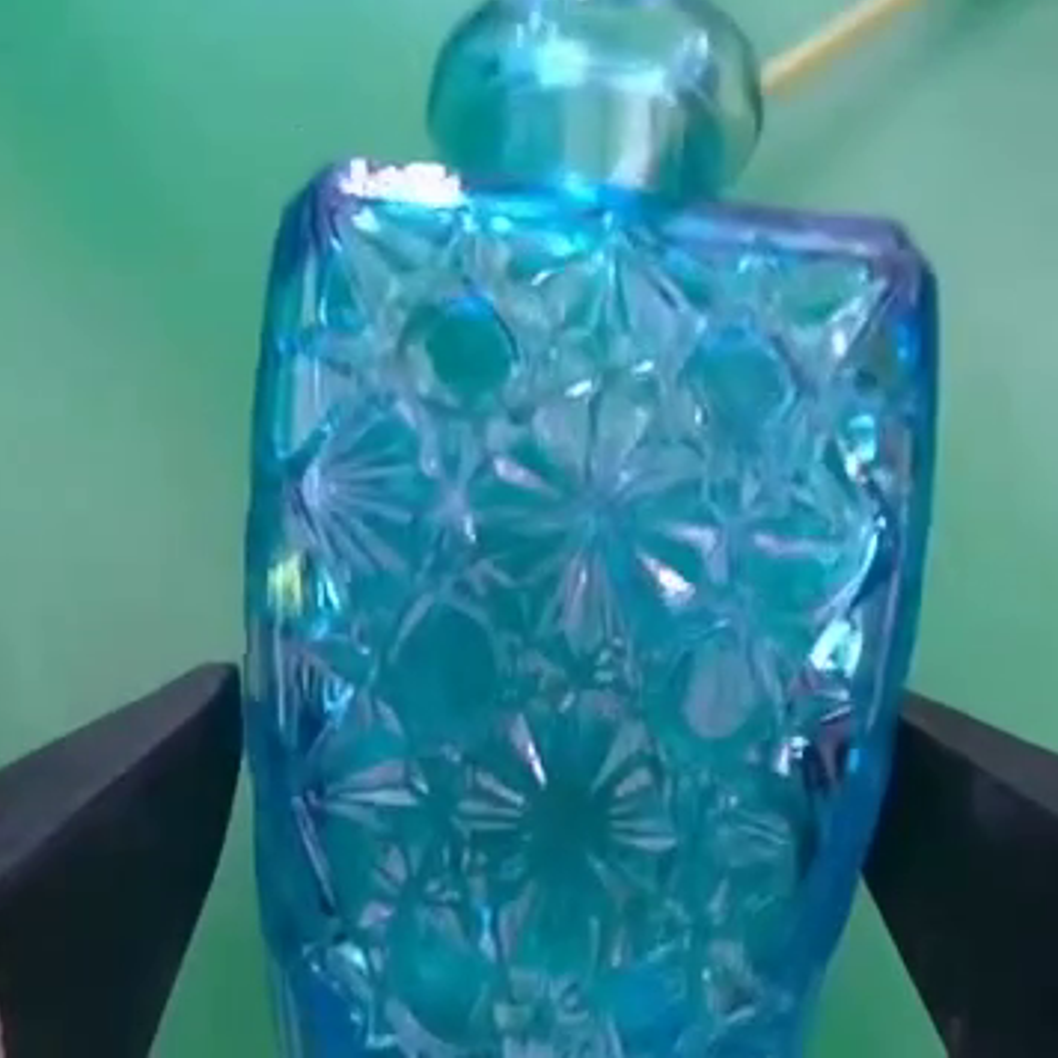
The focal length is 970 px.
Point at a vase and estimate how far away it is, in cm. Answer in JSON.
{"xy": [581, 583], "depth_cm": 9.5}
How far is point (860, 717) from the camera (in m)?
0.094
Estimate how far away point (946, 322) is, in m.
0.171
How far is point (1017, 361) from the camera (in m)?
0.169
